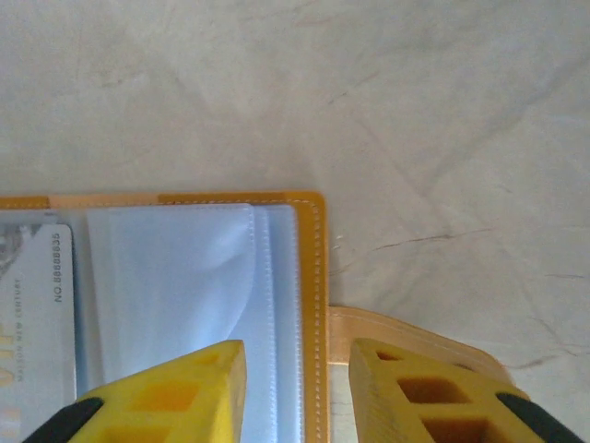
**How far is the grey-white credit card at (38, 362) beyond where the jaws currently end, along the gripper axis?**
Roughly 30 mm.

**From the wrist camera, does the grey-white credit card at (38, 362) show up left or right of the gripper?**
Left.

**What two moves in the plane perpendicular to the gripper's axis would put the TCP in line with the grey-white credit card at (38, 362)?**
97 mm to the left, 34 mm down.

